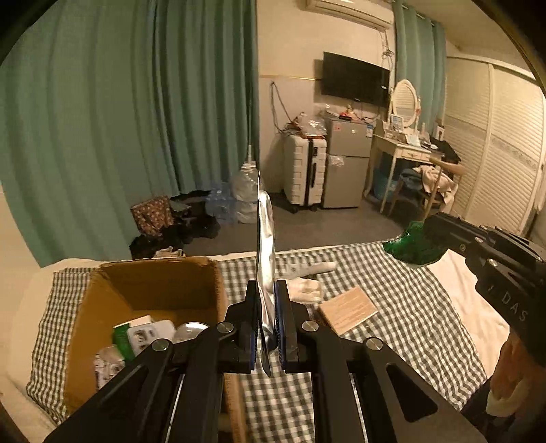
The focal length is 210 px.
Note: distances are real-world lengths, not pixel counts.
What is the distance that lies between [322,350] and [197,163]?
206.9 centimetres

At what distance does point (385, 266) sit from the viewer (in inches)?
18.34

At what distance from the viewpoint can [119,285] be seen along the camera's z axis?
0.310m

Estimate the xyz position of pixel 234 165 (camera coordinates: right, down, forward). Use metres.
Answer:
(-0.285, -0.662, 1.941)

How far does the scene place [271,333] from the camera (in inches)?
3.39

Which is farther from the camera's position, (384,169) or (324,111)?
(384,169)

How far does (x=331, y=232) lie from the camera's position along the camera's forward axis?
157.8 centimetres

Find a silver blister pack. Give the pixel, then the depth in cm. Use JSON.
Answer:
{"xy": [264, 239], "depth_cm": 10.1}

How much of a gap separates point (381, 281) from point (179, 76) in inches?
81.34

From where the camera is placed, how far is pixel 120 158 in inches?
43.32

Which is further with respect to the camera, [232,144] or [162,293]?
[232,144]

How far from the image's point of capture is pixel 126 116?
1.060m

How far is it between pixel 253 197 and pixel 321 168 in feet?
1.958

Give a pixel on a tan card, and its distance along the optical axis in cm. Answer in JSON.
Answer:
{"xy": [348, 314], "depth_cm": 34.9}

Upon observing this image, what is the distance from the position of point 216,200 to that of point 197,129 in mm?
758

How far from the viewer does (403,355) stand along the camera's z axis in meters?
0.288

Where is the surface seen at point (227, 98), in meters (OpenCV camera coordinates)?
(-0.318, -1.183, 1.546)

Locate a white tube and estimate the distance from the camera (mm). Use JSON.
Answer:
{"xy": [314, 268], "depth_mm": 453}

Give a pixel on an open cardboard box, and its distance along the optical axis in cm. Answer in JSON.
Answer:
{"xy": [154, 290], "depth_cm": 32.9}

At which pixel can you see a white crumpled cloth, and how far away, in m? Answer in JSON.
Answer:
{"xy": [307, 288], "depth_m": 0.390}

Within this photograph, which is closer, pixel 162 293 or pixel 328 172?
pixel 162 293

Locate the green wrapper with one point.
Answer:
(410,247)

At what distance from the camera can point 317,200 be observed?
1.755m
